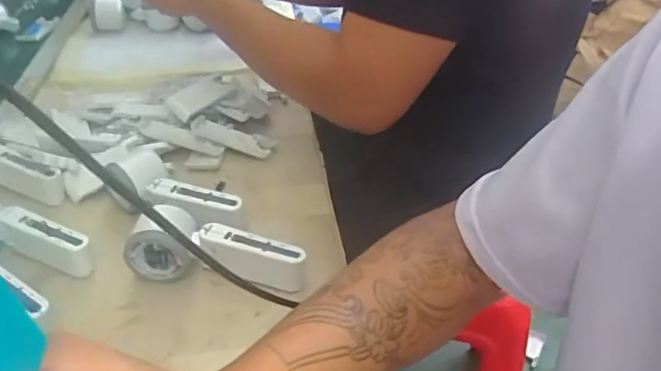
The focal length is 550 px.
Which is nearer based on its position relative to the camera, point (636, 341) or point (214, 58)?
point (636, 341)

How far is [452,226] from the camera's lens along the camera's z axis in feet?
1.345

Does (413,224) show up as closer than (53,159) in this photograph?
Yes

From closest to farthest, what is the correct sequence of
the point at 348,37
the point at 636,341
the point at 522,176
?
the point at 636,341 < the point at 522,176 < the point at 348,37

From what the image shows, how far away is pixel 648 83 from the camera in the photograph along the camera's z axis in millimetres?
261

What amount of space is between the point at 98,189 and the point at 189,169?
10.5 cm

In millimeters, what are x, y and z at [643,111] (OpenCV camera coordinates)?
(150, -36, 265)

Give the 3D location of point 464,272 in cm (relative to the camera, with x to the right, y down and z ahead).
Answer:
(9.4, 6.1, 39.1)

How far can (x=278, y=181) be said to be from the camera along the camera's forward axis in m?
0.659

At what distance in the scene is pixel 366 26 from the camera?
0.528m

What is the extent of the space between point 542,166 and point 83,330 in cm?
39.7

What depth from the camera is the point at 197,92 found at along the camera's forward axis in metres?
0.735

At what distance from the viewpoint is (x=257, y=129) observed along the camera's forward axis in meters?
0.737

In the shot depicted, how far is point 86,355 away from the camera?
0.757ft

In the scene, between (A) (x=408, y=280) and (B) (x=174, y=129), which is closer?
(A) (x=408, y=280)

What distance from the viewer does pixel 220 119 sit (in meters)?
0.749

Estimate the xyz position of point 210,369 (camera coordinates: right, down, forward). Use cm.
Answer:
(-9.9, 15.1, 45.7)

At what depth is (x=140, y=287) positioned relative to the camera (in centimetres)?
51.3

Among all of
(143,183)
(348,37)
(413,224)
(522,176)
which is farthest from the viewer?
(143,183)

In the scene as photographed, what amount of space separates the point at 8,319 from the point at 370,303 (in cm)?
21.0

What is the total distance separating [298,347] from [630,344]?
7.11 inches

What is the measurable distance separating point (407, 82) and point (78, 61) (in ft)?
2.261

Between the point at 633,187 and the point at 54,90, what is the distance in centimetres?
84.6
